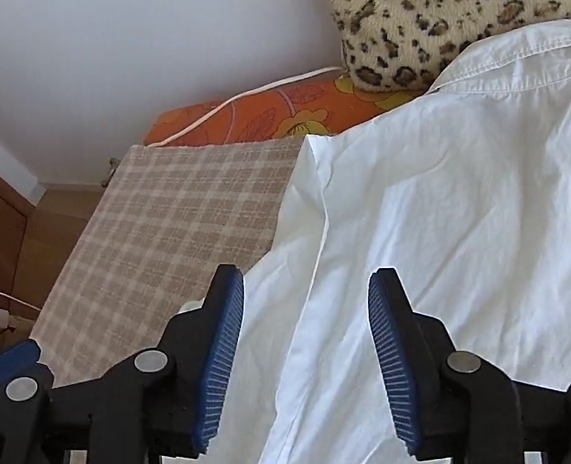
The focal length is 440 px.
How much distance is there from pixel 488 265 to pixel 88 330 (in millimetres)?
401

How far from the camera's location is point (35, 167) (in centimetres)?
142.8

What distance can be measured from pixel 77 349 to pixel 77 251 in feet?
0.524

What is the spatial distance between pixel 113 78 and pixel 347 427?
68.7cm

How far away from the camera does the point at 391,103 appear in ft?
1.300

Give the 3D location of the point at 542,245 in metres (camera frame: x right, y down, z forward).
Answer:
(0.161, 0.013, 0.241)

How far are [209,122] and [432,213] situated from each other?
0.353 meters

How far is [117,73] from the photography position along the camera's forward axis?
691 mm

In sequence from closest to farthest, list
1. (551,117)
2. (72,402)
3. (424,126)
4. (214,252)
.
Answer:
1. (72,402)
2. (551,117)
3. (424,126)
4. (214,252)

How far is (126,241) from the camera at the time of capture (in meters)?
0.494

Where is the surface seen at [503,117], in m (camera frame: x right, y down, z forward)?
(0.161, -0.080, 0.286)

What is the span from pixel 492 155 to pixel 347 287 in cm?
14.0

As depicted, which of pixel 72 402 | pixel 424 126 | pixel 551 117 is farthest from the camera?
pixel 424 126

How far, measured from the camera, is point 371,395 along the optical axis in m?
0.260

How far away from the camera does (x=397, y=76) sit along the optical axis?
1.235 ft

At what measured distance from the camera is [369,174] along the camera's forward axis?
0.334 m

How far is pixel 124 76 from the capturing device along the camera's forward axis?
689 mm

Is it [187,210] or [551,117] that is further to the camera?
[187,210]

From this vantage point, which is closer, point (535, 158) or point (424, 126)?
point (535, 158)

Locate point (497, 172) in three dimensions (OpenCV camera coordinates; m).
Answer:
(0.147, -0.038, 0.277)

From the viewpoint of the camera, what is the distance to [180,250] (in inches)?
17.05

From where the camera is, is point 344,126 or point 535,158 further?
point 344,126

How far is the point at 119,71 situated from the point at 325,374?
629 millimetres
